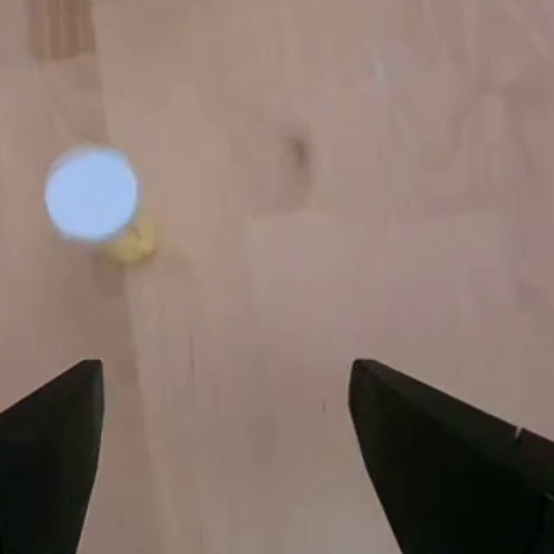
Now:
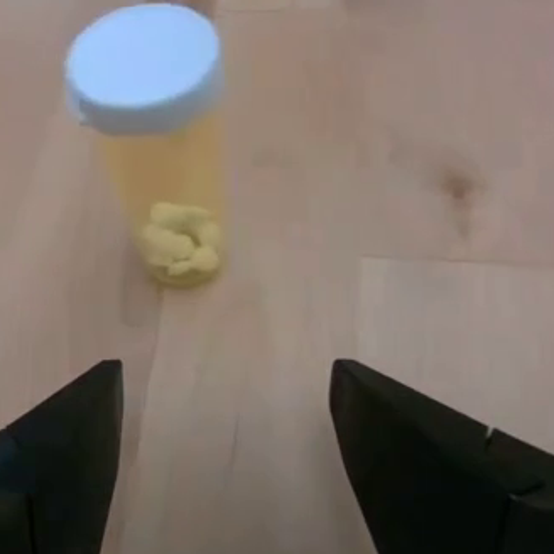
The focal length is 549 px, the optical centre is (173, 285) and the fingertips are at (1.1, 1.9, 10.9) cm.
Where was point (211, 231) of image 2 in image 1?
[145, 223]
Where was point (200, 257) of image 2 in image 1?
[143, 246]
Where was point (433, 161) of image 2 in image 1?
[280, 128]
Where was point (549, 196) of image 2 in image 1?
[358, 143]
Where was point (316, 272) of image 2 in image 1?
[221, 237]
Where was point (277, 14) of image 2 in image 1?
out of view
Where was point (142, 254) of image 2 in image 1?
[105, 256]
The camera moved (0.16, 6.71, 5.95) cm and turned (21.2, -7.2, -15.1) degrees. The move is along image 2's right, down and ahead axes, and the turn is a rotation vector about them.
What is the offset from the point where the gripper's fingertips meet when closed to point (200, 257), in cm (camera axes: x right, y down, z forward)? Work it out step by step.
In image 1: (143, 246)
Lens distortion: small
Corrected for the turn = (143, 246) rotated by (-21.2, 7.2, 15.1) degrees = (196, 455)
Parallax in y = 455 - 257 = 198 px
Pixels from centre = 455 - 285 = 170 px
Depth = (focal length × move down - pixels from centre × move ahead) / parallax = (549 × 6.71 - 170 × 5.95) / 198 = (3683.79 - 1011.5) / 198 = 2672.29 / 198 = 13.5 cm
Right of the camera = (x - centre x) × depth / focal length = (200 - 173) × 13.5 / 549 = 0.7 cm
Down from the camera = (y - centre y) × depth / focal length = (257 - 285) × 13.5 / 549 = -0.7 cm
Offset = (right, down, depth) - fingertips = (0.7, -0.7, 13.5) - (1.1, 1.9, 10.9) = (-0.4, -2.6, 2.6) cm
Would closing now pinch that exact spot? no
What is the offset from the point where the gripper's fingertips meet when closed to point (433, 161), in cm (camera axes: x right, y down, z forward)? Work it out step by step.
In image 1: (280, 128)
Lens distortion: small
Corrected for the turn = (280, 128) rotated by (-21.2, 7.2, 15.1) degrees = (361, 374)
Parallax in y = 374 - 161 = 213 px
Pixels from centre = 374 - 285 = 89 px
Depth = (focal length × move down - pixels from centre × move ahead) / parallax = (549 × 6.71 - 89 × 5.95) / 213 = (3683.79 - 529.55) / 213 = 3154.24 / 213 = 14.8 cm
Right of the camera = (x - centre x) × depth / focal length = (433 - 173) × 14.8 / 549 = 7.0 cm
Down from the camera = (y - centre y) × depth / focal length = (161 - 285) × 14.8 / 549 = -3.3 cm
Offset = (right, down, depth) - fingertips = (7.0, -3.3, 14.8) - (1.1, 1.9, 10.9) = (5.9, -5.2, 3.9) cm
Would closing now pinch that exact spot? no
